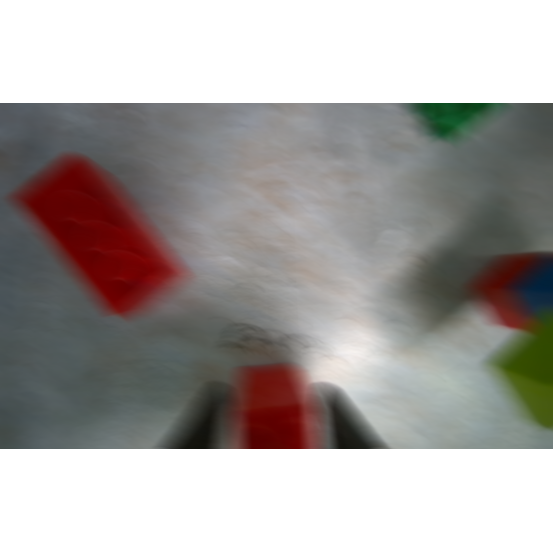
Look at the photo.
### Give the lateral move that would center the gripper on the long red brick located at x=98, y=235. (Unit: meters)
left: 0.075 m

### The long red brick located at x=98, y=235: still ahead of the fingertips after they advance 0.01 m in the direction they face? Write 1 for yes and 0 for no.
1

